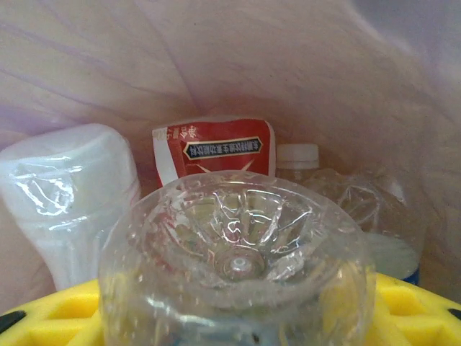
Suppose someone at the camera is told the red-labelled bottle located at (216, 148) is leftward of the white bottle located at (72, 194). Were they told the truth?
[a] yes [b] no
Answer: b
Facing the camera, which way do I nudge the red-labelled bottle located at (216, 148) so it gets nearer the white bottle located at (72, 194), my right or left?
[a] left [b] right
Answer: b
